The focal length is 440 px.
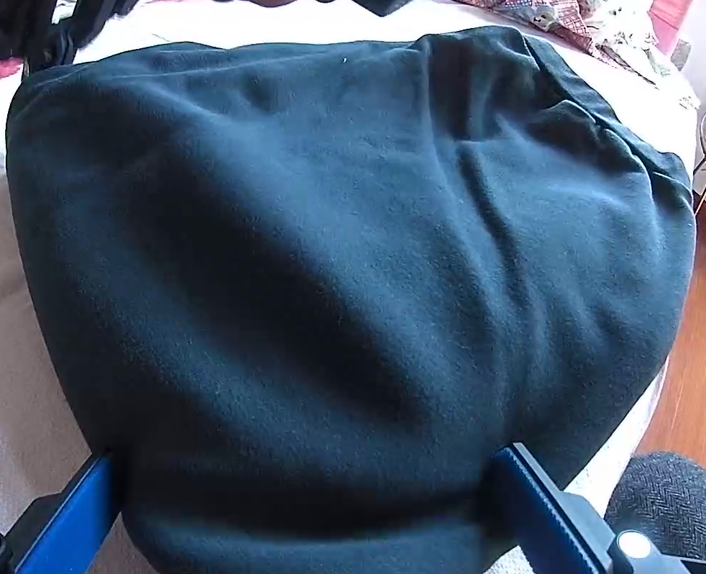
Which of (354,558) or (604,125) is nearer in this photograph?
(354,558)

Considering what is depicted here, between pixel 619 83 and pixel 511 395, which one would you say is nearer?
pixel 511 395

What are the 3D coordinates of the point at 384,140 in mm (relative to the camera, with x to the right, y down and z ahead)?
(12, -53, 156)

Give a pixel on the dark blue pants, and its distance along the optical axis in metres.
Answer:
[344, 308], 0.102 metres

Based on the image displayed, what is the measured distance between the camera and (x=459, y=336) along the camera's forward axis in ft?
0.363

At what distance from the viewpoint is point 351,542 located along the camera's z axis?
0.276 ft

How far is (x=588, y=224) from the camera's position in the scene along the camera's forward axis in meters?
0.149

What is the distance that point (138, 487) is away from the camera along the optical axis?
8.6 centimetres

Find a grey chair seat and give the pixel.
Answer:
[688,505]

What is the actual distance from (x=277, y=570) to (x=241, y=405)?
0.120ft

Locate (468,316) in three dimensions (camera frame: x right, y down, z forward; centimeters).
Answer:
(3.1, 0.7, 11.4)

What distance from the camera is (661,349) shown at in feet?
0.409

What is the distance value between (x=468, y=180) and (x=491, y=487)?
0.334ft

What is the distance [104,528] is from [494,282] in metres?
0.120

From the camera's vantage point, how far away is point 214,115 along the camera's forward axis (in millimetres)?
134

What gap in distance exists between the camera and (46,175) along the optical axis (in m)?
0.120

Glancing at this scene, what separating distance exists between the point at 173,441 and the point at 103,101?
0.116 m

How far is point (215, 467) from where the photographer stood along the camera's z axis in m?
0.084

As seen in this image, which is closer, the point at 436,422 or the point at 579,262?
the point at 436,422
